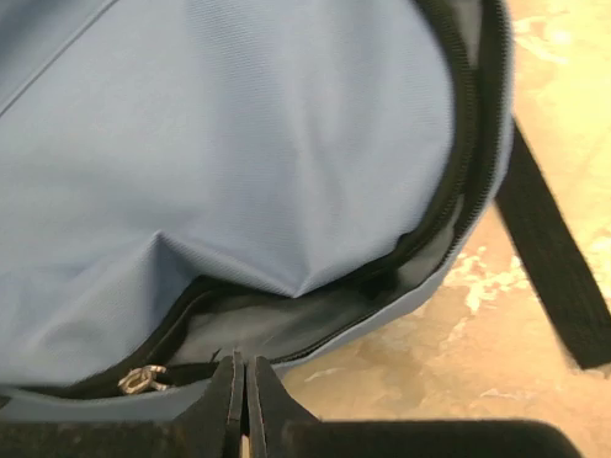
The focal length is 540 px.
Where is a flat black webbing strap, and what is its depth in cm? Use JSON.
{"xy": [561, 262], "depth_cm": 24.9}
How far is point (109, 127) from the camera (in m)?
0.236
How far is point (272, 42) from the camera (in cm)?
21.6
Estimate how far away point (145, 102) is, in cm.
23.4
